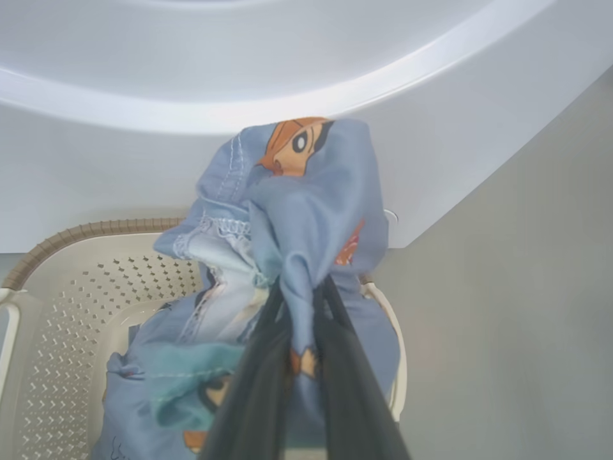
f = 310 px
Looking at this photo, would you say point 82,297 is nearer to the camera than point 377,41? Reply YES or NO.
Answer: NO
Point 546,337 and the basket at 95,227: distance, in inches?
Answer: approx 24.5 inches
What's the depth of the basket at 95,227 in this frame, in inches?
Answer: Looks like 10.3 inches.
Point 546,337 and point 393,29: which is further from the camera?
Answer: point 546,337
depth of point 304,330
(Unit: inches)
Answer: It's about 3.1 inches away.
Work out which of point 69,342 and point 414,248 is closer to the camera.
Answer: Point 69,342.
